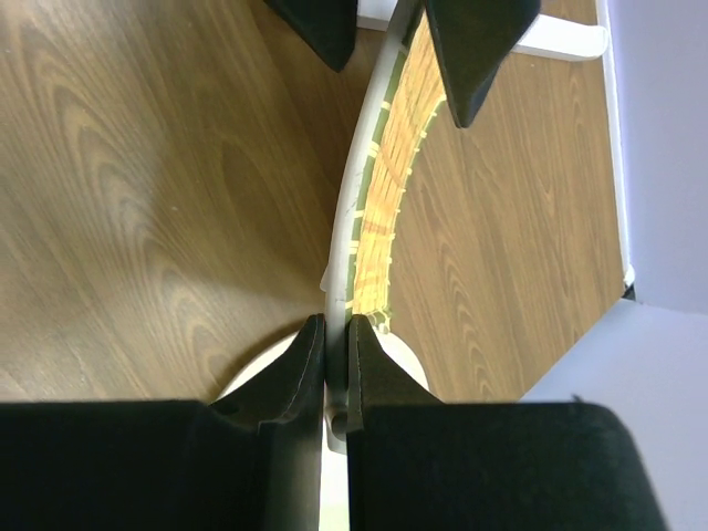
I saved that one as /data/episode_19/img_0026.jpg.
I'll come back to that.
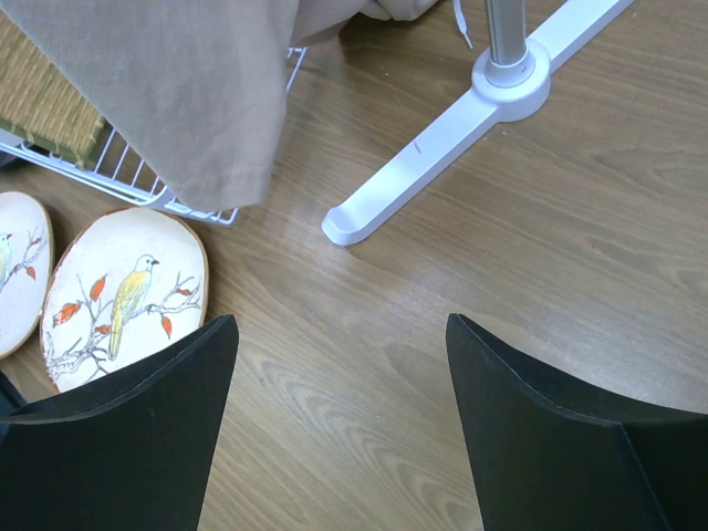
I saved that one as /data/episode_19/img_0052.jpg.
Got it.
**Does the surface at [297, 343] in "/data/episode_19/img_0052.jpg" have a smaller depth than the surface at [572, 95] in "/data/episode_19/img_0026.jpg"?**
yes

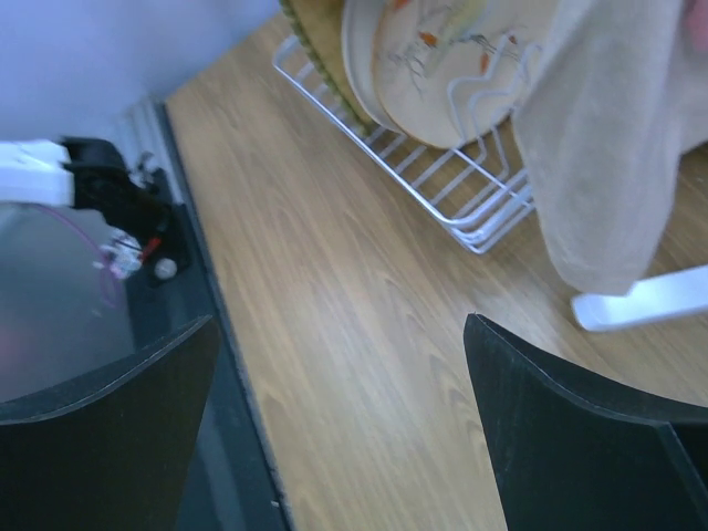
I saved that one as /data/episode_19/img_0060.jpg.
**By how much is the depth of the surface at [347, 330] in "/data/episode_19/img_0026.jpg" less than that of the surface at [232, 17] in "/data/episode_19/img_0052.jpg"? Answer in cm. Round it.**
9 cm

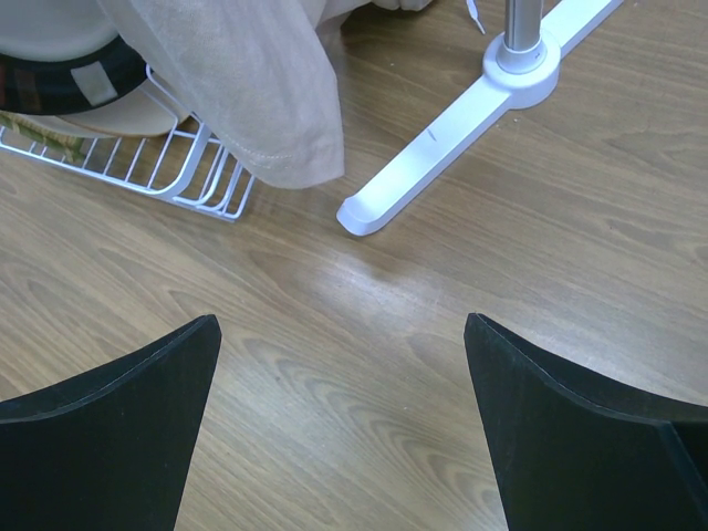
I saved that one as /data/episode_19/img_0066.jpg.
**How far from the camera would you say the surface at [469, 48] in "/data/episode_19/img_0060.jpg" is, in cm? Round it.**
39 cm

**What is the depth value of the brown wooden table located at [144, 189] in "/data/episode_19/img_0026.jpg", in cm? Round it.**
25 cm

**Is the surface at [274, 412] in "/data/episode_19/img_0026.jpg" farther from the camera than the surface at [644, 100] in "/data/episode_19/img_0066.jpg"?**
no

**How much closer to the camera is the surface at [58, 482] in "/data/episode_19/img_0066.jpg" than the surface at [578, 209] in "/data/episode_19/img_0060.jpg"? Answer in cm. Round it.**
13 cm

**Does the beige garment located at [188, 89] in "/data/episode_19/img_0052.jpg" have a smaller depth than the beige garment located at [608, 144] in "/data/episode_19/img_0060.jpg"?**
no

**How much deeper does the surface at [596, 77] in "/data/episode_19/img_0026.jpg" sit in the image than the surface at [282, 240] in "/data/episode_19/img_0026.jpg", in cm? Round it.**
19 cm

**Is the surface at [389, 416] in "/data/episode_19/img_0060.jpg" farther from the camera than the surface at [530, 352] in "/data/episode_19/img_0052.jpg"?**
yes

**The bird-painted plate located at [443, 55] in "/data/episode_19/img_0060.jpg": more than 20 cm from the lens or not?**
yes

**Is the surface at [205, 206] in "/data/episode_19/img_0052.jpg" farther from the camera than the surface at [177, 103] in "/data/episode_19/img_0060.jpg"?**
no

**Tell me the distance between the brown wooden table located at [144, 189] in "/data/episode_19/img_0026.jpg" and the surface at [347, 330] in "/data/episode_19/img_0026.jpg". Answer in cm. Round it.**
18 cm

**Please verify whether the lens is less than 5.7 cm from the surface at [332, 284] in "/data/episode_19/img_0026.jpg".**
no

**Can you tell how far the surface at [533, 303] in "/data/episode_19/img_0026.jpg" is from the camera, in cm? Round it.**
48 cm

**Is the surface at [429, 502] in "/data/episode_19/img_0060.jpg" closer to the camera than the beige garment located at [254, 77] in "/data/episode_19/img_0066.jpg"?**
no

